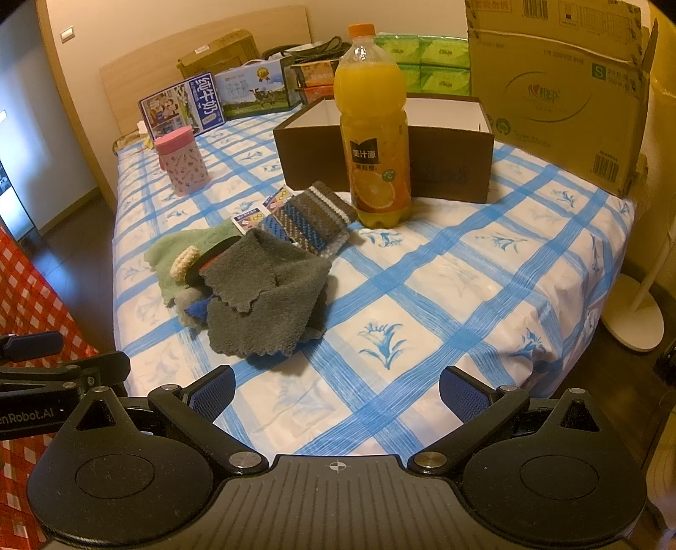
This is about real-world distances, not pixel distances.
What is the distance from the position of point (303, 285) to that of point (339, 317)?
5.5 centimetres

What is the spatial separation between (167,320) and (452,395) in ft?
1.166

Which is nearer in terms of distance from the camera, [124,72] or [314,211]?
[314,211]

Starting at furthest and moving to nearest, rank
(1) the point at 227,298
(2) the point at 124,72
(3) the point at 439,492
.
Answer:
(2) the point at 124,72 → (1) the point at 227,298 → (3) the point at 439,492

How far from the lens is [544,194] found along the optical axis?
44.4 cm

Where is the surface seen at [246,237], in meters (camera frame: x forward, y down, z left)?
(0.333, -0.060, 0.099)

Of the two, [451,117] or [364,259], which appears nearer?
[364,259]

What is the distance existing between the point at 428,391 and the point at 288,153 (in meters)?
0.416

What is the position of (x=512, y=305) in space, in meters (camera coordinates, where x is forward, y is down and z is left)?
(0.303, 0.013, -0.188)

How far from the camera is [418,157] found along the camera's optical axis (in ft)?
1.379

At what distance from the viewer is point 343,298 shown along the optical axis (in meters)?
0.348

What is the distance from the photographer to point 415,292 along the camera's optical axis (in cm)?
34.0

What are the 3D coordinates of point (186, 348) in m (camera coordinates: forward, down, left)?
(0.324, 0.063, 0.170)

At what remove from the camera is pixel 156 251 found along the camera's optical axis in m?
0.431

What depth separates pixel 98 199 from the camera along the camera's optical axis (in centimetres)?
217.8

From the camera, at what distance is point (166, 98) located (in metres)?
0.815

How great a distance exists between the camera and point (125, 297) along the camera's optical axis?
0.402 meters

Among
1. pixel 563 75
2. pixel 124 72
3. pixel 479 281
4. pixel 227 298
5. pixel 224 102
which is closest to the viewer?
pixel 227 298

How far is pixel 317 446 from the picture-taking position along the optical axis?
23.8 cm

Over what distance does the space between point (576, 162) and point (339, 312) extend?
1.872 ft

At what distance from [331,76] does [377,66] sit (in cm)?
70.6

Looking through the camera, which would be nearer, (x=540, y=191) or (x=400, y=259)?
(x=400, y=259)

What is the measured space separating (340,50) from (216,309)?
169.0 cm
